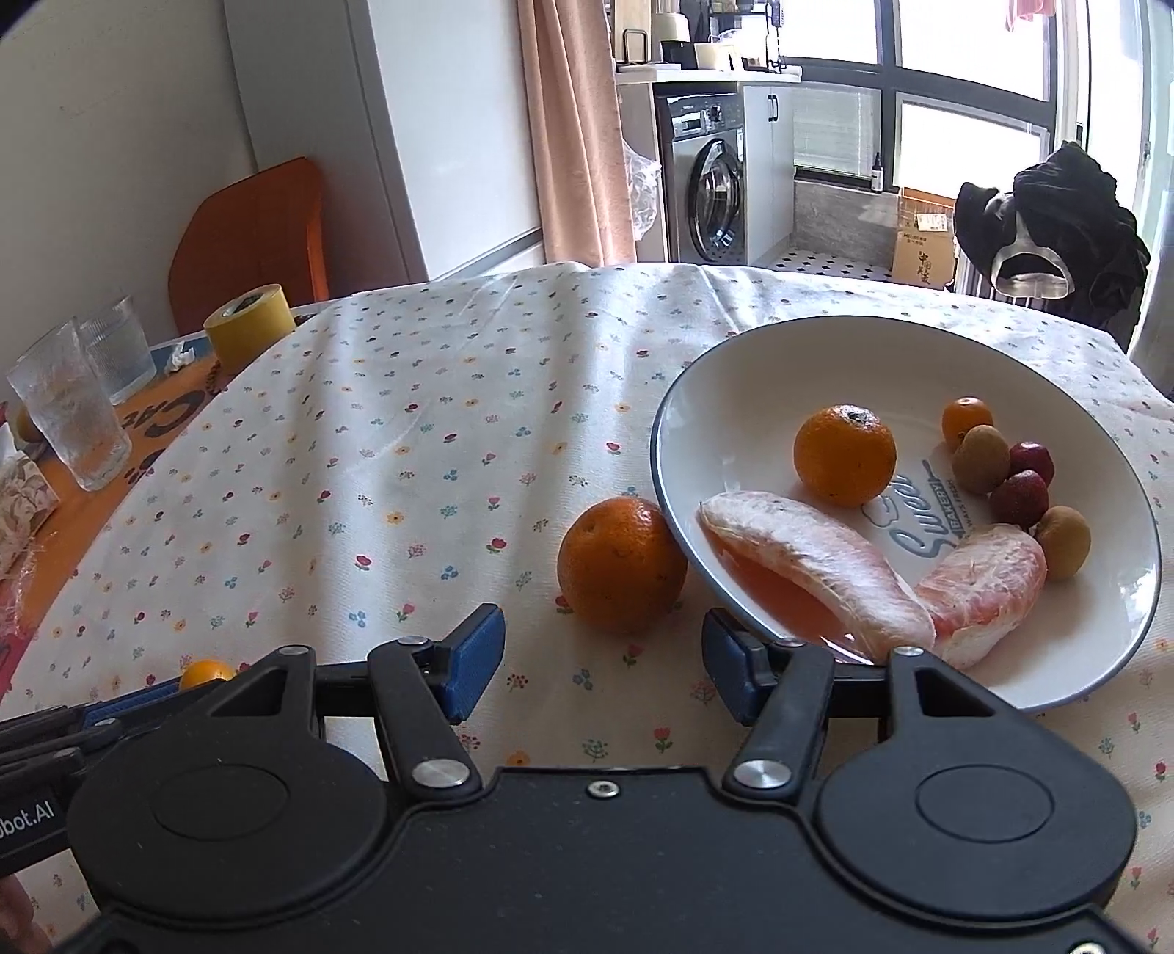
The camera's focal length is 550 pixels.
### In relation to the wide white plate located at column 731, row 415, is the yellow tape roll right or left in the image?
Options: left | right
left

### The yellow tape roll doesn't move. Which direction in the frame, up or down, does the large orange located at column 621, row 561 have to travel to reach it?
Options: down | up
up

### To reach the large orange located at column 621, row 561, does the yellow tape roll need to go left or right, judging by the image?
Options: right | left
right

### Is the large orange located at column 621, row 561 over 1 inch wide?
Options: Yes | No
Yes

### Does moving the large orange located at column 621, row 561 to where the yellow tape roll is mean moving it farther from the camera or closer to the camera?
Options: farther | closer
farther

